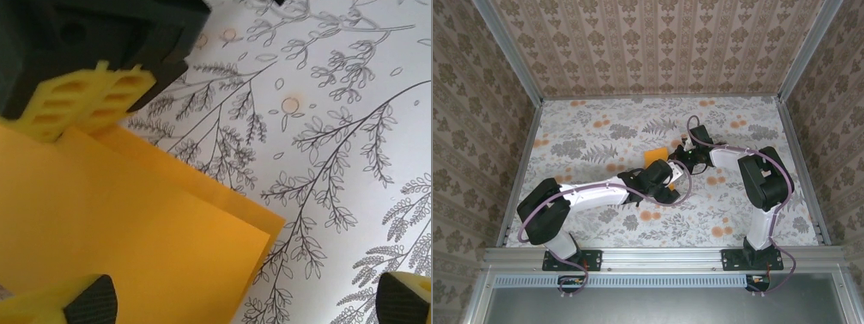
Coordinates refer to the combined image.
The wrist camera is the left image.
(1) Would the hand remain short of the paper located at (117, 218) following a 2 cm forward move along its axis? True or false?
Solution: true
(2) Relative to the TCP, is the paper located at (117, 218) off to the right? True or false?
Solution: false
